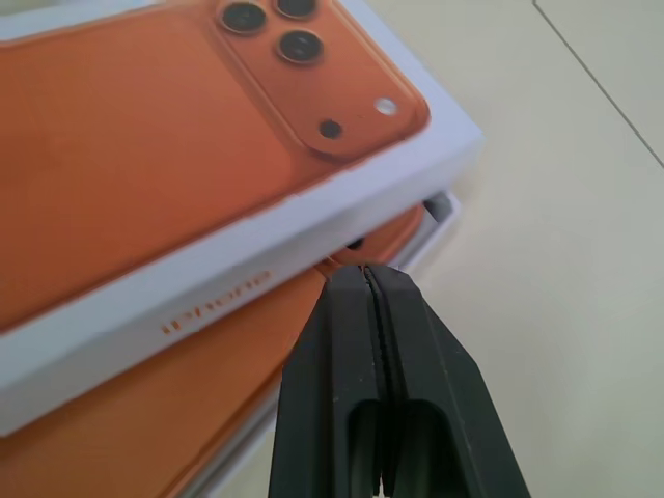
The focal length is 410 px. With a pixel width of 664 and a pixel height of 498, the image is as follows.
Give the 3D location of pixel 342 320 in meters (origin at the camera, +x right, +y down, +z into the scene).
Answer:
(0.003, 0.012, 0.069)

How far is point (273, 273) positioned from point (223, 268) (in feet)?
0.06

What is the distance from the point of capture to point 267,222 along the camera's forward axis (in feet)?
0.36

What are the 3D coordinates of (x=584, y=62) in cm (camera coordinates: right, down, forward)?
(14.6, -10.5, 22.8)

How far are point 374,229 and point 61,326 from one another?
0.10 metres

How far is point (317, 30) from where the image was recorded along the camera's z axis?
145 millimetres

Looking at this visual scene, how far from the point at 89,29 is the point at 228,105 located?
0.05m

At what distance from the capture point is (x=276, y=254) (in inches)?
4.40

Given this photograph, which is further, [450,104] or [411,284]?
[450,104]

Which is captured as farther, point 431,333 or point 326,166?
point 326,166

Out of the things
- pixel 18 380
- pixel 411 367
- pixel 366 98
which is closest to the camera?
pixel 411 367

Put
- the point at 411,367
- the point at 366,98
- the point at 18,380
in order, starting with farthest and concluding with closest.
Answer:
the point at 366,98
the point at 18,380
the point at 411,367

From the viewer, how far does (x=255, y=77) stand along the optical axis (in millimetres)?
132

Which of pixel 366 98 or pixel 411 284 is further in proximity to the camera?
pixel 366 98

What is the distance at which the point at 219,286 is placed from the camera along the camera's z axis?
0.352 feet

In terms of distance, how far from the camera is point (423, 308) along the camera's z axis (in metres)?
0.07

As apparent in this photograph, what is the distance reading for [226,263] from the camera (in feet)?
0.34

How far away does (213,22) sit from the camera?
139 millimetres

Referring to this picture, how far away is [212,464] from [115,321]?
0.163ft

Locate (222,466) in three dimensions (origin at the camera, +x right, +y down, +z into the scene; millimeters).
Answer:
(-29, 61, 114)

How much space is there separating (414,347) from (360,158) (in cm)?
7.4

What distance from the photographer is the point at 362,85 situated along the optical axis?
0.453 feet

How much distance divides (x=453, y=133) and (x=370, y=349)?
0.322 ft
